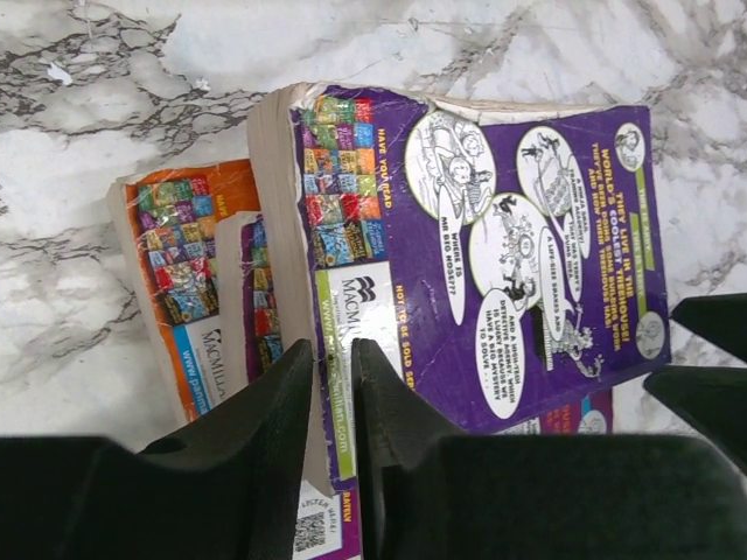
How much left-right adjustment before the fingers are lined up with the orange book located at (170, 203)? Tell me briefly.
Close to 60 millimetres to the left.
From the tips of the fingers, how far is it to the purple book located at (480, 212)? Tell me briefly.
It's 83 millimetres.
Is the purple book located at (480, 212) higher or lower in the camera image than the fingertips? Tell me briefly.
The purple book located at (480, 212) is higher in the camera image.
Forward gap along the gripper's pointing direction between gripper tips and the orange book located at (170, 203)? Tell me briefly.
Roughly 61 millimetres.
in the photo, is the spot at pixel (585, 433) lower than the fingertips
Yes.
